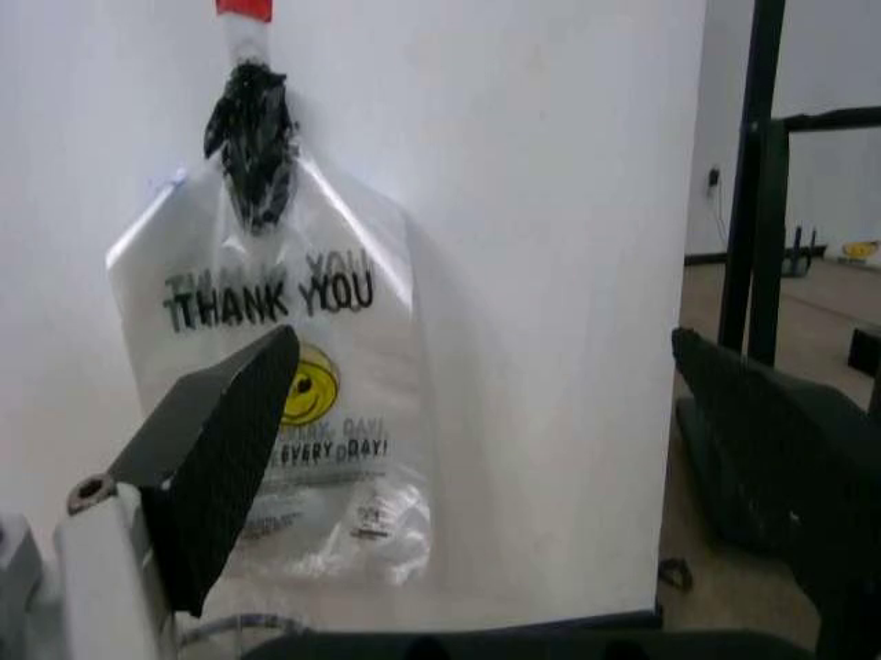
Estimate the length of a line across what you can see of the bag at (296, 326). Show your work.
Physical span ≈ 32.2 cm
Edge pixels: (128, 350), (412, 311)
Apparent span = √((412 − 128)² + (350 − 311)²) = 287 px
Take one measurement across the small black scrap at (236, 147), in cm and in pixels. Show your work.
Physical span ≈ 9.2 cm
Edge pixels: (204, 147), (296, 147)
Apparent span = 296 − 204 = 92 px
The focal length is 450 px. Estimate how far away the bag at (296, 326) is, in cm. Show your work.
Distance = focal length × physical span ÷ apparent span = 450 × 32.2 ÷ 287 = 50.5 cm
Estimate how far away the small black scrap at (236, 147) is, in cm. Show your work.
Distance = focal length × physical span ÷ apparent span = 450 × 9.2 ÷ 92 = 45.0 cm
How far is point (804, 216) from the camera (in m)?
2.498
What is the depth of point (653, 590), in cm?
66.2
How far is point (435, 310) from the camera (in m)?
0.547
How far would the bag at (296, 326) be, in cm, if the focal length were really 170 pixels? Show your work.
Distance = focal length × physical span ÷ apparent span = 170 × 32.2 ÷ 287 = 19.1 cm
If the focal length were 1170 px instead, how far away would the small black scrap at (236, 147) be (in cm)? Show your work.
Distance = focal length × physical span ÷ apparent span = 1170 × 9.2 ÷ 92 = 117.0 cm
